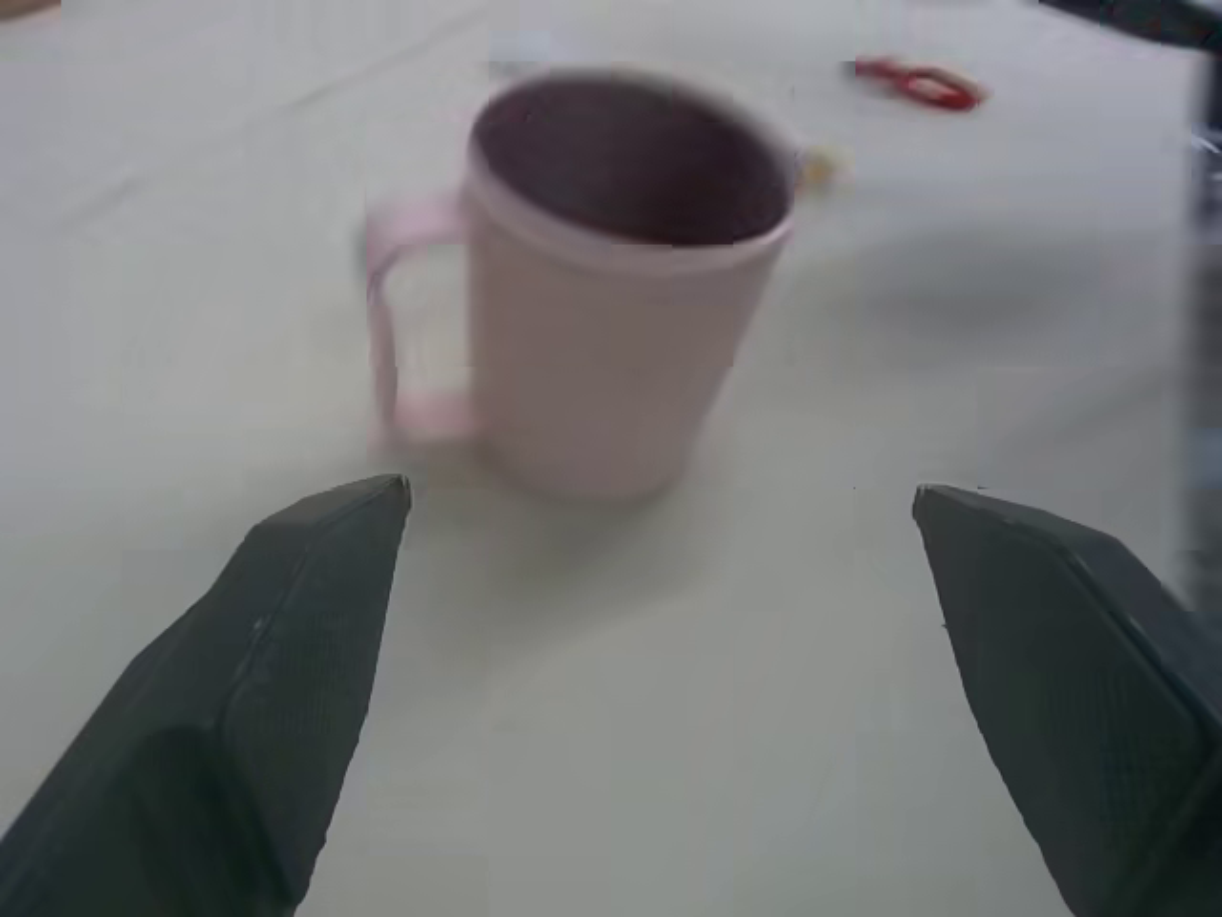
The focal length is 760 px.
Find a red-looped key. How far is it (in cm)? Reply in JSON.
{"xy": [936, 86], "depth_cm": 44.2}
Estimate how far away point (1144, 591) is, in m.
0.067
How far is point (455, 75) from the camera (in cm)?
38.8
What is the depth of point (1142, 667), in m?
0.061
